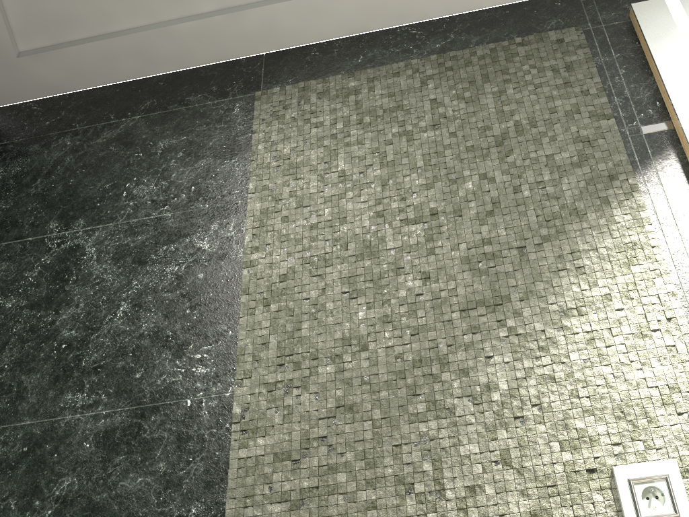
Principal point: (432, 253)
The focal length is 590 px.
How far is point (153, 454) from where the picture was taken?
134 cm

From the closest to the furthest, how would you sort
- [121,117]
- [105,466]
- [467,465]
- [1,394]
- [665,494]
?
1. [665,494]
2. [467,465]
3. [105,466]
4. [1,394]
5. [121,117]

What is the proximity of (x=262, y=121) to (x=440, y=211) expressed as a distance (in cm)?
68

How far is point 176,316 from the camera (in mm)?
1514

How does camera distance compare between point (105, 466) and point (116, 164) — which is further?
point (116, 164)

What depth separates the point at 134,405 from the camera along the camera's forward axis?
141cm

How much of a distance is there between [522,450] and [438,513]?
0.21m

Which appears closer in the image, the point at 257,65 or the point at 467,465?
the point at 467,465

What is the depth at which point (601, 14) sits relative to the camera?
181 centimetres

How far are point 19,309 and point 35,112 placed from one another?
799 millimetres

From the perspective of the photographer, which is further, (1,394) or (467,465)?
(1,394)

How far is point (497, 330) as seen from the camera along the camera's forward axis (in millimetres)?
1347

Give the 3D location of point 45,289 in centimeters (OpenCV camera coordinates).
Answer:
(-107, 10, 163)

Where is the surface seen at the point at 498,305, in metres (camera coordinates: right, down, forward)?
(0.16, 0.12, 1.38)

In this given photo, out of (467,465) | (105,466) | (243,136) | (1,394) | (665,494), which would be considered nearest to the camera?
(665,494)

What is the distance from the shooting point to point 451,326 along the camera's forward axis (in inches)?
54.0

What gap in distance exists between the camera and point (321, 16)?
188 cm

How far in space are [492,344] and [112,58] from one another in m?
1.59

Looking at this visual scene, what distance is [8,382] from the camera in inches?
59.0

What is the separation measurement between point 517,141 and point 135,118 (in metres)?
1.25

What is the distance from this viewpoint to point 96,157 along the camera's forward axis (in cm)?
186

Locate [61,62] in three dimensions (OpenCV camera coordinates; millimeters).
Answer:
(-1226, -632, 1943)

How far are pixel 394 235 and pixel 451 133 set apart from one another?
362 millimetres
